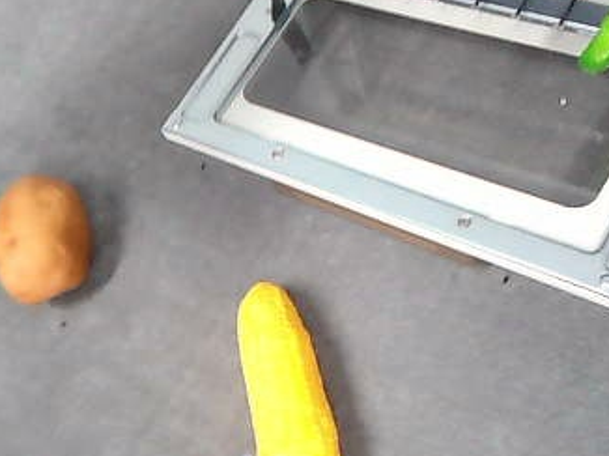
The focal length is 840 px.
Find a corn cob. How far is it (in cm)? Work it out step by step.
Pixel: (294, 427)
Opposite edges: (249, 403), (323, 391)
Span in pixels = √((323 - 249)² + (403 - 391)²) = 75 px
Physical span ≈ 4.0 cm
Distance = focal length × physical span / span in pixels = 840 × 4.0 / 75 = 44.8 cm
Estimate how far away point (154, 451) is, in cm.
50.0
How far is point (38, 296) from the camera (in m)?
0.534
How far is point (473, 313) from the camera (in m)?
0.467
